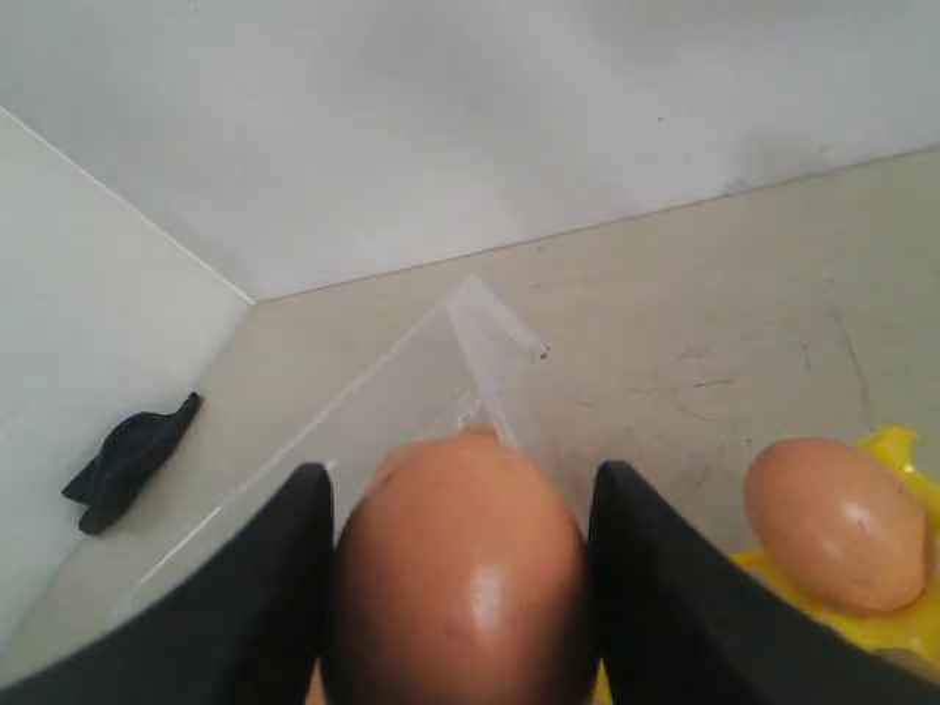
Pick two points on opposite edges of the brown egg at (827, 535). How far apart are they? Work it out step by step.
Real size ≈ 4.0 cm
Edges: (788, 573), (891, 475)
Size in pixels = √((891 − 788)² + (573 − 475)²) = 142 px
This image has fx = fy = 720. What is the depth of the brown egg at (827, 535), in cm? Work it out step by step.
Distance from the camera = focal length × real size ÷ size in pixels = 720 × 4.0 ÷ 142 = 20.3 cm
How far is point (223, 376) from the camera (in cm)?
97.1
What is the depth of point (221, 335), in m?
1.083
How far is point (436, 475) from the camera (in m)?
0.102
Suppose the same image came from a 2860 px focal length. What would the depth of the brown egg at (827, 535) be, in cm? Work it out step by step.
Distance from the camera = focal length × real size ÷ size in pixels = 2860 × 4.0 ÷ 142 = 80.6 cm
